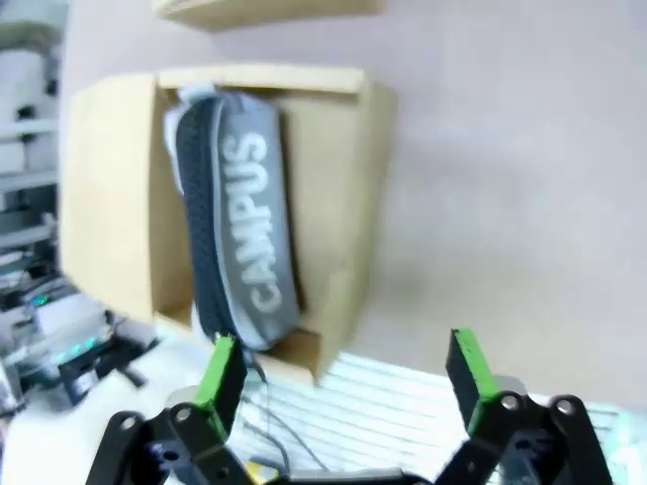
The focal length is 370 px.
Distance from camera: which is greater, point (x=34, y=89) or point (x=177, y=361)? point (x=34, y=89)
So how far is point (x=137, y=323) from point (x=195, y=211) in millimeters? roughly 2039 mm
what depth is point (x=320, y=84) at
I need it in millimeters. roughly 223 mm
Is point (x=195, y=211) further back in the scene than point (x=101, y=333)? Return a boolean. false
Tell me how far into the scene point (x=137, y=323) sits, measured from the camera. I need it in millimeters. roughly 1957 mm
